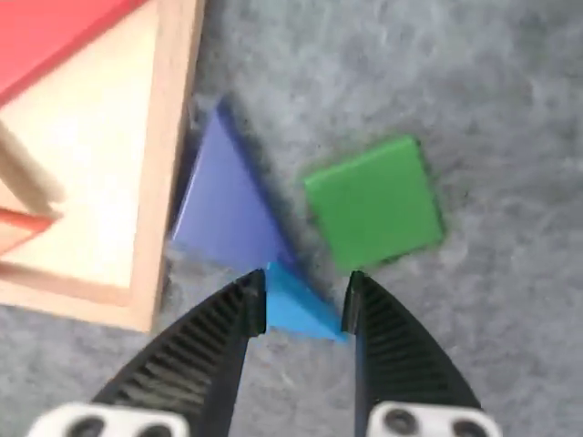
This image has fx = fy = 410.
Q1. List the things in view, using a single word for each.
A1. tray, blocks, gripper, surface

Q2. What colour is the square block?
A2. green

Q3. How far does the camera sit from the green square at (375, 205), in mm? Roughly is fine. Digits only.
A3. 133

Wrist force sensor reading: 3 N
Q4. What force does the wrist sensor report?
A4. 3 N

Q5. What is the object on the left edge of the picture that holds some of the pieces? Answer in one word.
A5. tray

